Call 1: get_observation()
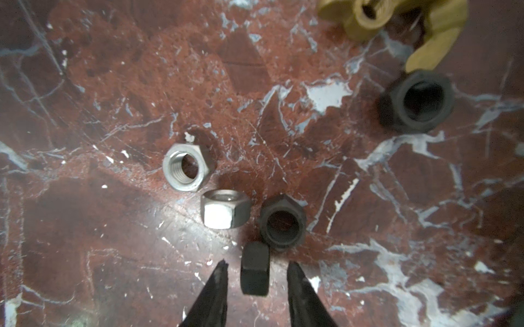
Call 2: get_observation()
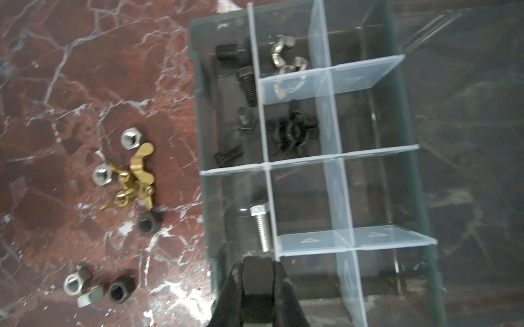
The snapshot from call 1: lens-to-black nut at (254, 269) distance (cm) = 9
